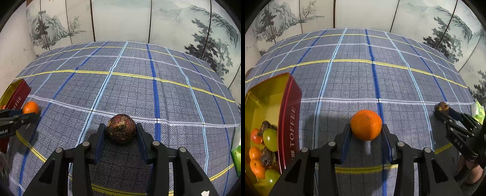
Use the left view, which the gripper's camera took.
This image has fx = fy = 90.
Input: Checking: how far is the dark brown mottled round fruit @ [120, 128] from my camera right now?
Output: Looks like 10.0 cm.
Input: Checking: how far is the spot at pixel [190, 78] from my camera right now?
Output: Looks like 20.8 cm.
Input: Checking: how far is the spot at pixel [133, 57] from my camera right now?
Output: Looks like 27.1 cm.
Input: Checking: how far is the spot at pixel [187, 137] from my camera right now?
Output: Looks like 10.7 cm.
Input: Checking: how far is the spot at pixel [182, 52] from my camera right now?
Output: Looks like 36.8 cm.
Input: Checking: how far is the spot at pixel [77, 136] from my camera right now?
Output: Looks like 11.8 cm.
